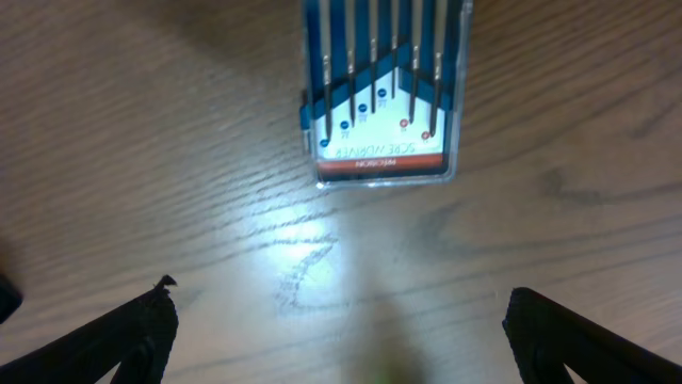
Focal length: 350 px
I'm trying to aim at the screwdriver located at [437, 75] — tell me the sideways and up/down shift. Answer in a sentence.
The offset is 46 millimetres right and 53 millimetres up.
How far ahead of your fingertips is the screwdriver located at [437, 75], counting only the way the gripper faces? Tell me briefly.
99 millimetres ahead.
